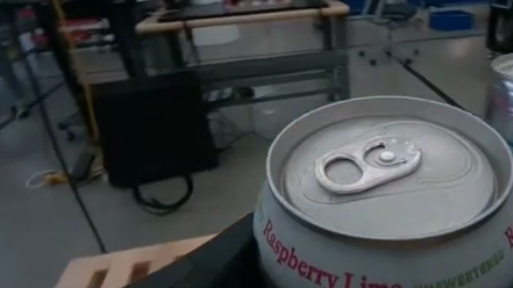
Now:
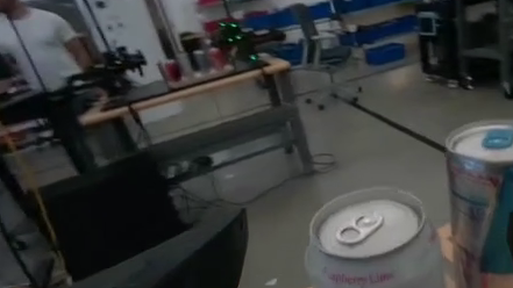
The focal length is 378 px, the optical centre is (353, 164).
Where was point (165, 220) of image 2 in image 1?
[200, 141]
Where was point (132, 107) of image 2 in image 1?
[186, 23]
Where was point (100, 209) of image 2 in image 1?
[141, 117]
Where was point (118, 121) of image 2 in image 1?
[172, 36]
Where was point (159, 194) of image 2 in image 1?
[198, 115]
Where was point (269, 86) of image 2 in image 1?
[324, 29]
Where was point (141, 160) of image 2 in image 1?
[186, 77]
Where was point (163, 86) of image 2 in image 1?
[220, 8]
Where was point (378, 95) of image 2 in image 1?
[433, 62]
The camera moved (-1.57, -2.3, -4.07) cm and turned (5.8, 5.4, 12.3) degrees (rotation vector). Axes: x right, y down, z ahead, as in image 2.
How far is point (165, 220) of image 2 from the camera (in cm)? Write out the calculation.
Match in image 1: (200, 141)
Lens distortion: small
Corrected for the turn = (200, 141) rotated by (-5.8, -5.4, -12.3) degrees = (159, 218)
Parallax in x = 159 - 165 = -6 px, too small to triangulate
Depth by eye ≈ 213.8 cm
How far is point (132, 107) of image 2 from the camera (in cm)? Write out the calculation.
Match in image 1: (186, 23)
Lens distortion: small
Corrected for the turn = (186, 23) rotated by (-5.8, -5.4, -12.3) degrees = (124, 102)
Parallax in x = 124 - 132 = -8 px, too small to triangulate
Depth by eye ≈ 212.9 cm
